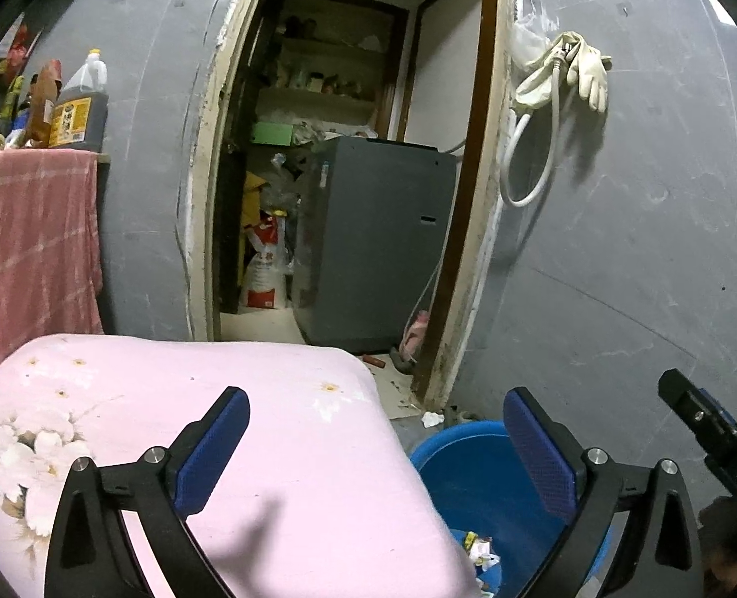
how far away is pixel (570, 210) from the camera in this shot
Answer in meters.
0.623 meters
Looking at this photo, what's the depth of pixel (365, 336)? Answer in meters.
1.241 meters
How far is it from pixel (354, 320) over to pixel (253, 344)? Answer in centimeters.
87.0 centimeters
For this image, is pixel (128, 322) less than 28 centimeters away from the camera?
no
